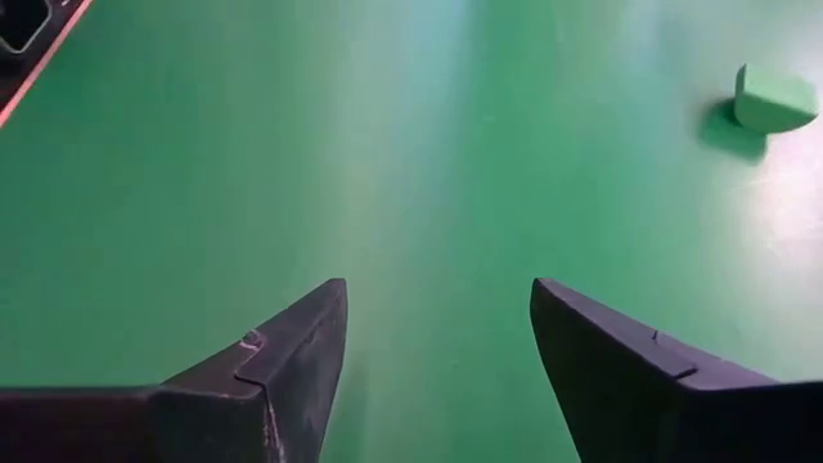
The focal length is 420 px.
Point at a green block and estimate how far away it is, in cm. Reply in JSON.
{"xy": [774, 98], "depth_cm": 22.7}
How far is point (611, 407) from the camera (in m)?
0.074
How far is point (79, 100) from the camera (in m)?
0.216
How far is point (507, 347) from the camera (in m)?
0.165
